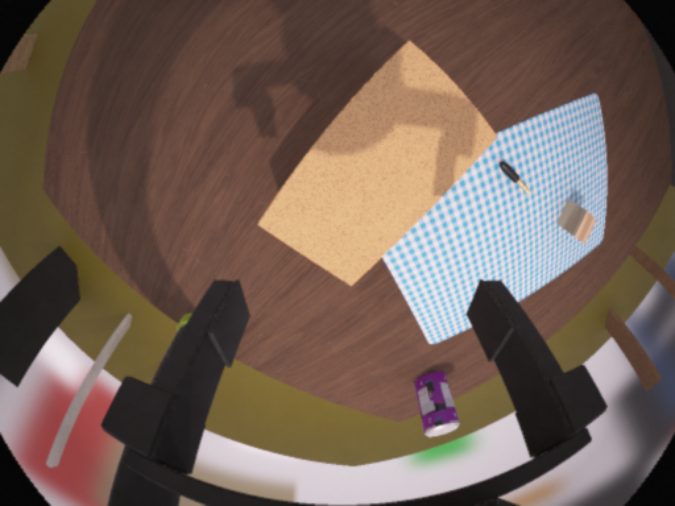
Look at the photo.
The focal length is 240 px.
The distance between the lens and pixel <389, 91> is 0.12 metres.
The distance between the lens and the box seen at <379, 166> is 0.14 metres.
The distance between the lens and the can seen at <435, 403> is 0.33 metres.
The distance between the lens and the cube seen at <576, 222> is 0.20 metres.
